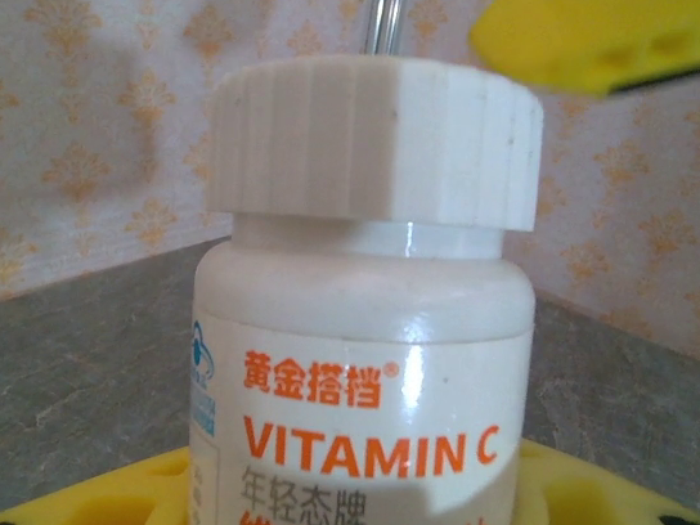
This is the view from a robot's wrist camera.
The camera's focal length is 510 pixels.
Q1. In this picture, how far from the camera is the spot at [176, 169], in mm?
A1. It's roughly 529 mm from the lens.

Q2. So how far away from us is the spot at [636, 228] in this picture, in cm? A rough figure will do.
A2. Estimated at 58 cm.

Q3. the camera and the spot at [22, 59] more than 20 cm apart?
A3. yes

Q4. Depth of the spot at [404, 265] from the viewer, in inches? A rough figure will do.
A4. I'd say 2 in.

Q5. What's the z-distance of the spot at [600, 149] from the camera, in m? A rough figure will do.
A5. Around 0.58 m.

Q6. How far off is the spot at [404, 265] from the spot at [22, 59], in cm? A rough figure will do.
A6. About 45 cm apart.

